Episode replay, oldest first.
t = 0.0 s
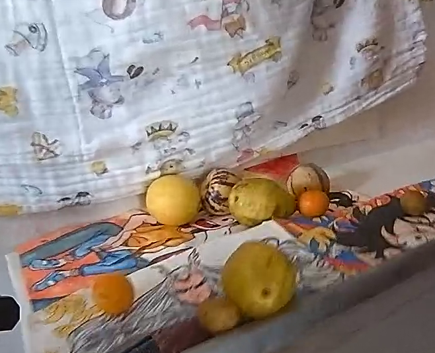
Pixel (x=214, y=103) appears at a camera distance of 55.6 centimeters.
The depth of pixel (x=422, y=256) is 37.5 centimeters.
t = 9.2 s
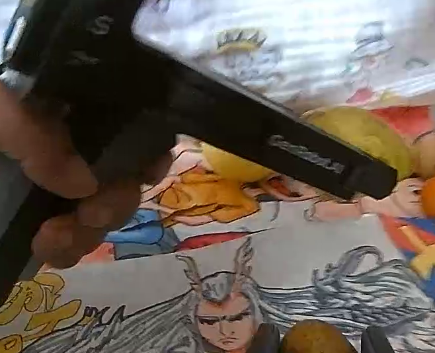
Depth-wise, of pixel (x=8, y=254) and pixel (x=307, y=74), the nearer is pixel (x=8, y=254).
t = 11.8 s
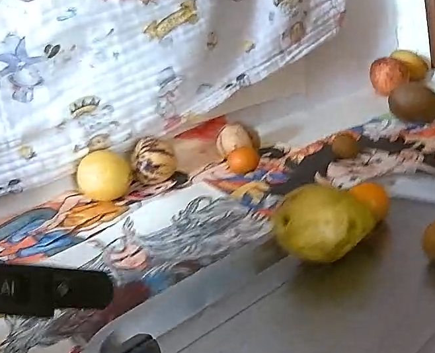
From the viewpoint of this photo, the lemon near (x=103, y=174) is 50.9 centimeters away.
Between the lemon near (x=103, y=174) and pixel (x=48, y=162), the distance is 6.5 centimeters.
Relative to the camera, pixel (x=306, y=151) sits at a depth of 53.4 centimeters.
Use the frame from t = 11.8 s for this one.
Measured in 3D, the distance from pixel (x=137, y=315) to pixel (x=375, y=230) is 17.4 centimeters.
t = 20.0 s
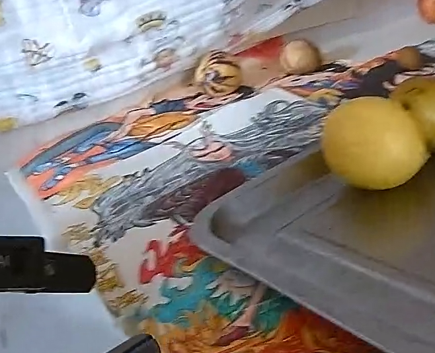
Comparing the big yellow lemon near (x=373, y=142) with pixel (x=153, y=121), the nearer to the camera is the big yellow lemon near (x=373, y=142).
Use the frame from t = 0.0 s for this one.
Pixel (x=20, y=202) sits 50.6 centimeters from the camera.
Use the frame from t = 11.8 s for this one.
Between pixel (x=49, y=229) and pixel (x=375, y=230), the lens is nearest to pixel (x=375, y=230).
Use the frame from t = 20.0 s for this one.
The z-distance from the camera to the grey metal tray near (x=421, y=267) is 21.4 centimeters.
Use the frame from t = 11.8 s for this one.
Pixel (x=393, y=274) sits 28.5 centimeters from the camera.
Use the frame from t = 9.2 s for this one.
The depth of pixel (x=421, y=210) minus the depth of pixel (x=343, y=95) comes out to -7.2 centimeters.
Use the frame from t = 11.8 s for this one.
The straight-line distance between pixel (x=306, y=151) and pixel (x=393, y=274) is 26.4 centimeters.
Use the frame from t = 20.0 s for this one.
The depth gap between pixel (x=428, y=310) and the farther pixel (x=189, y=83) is 39.9 centimeters.
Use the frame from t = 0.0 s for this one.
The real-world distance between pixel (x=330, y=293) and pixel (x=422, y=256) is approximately 9.6 centimeters.
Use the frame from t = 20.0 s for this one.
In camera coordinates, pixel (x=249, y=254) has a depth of 26.3 centimeters.
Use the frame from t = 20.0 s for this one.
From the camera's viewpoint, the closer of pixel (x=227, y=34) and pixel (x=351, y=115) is pixel (x=351, y=115).
